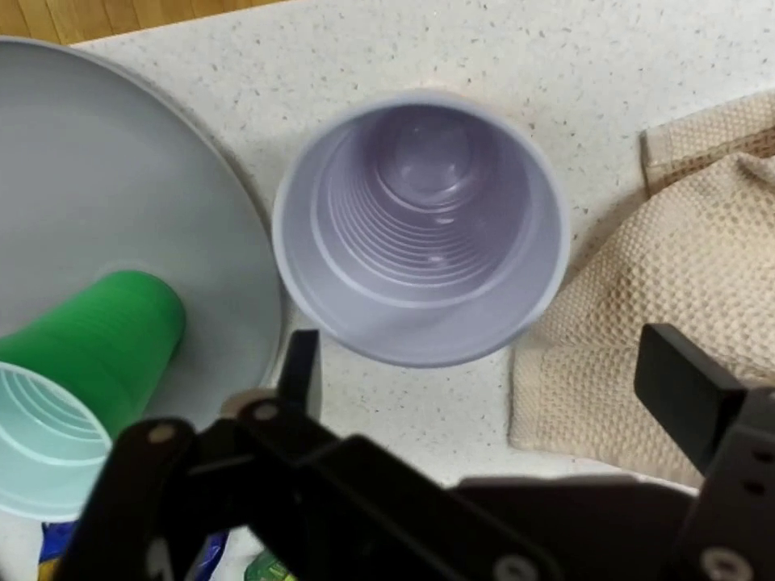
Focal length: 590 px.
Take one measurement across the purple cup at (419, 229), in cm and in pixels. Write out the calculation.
Actual size: about 9.2 cm
Edge pixels: (304, 148), (539, 313)
Size in pixels = sqrt((539 - 304)^2 + (313 - 148)^2) = 287 px
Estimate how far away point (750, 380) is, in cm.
26.3
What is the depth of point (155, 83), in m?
0.298
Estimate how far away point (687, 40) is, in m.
0.254
